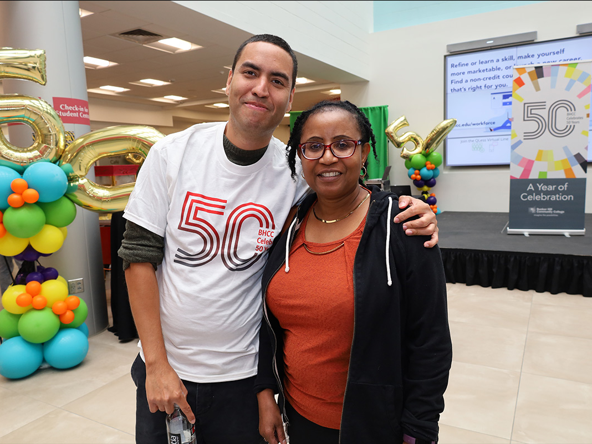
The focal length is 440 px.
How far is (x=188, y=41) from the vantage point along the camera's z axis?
6.21 m

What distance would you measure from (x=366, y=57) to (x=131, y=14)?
491 centimetres

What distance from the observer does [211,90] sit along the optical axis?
33.4 ft

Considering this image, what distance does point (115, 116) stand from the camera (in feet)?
36.6

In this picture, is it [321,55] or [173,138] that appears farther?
[321,55]

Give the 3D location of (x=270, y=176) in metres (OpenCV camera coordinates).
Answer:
(-0.07, -0.12, 1.19)

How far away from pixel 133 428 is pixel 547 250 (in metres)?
3.81

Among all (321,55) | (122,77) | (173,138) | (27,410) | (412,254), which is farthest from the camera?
(122,77)

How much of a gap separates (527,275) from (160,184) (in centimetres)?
398

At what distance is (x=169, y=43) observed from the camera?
654cm

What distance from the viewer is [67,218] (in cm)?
272

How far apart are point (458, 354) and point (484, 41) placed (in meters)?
6.49

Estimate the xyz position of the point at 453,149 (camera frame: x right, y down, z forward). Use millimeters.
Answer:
(2910, -1329, 7992)

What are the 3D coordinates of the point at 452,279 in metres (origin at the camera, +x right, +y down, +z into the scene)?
(1.62, 0.59, 4.48)

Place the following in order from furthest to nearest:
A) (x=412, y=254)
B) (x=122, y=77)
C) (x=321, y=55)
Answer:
(x=122, y=77)
(x=321, y=55)
(x=412, y=254)

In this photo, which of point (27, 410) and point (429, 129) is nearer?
point (27, 410)

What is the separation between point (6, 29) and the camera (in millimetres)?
3123

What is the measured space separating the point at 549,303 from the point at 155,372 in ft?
12.1

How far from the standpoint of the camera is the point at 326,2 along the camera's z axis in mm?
7383

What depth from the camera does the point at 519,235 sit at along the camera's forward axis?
16.5 ft

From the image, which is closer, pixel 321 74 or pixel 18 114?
pixel 18 114

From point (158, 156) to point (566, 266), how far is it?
13.2ft

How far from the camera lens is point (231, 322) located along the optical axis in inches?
44.4
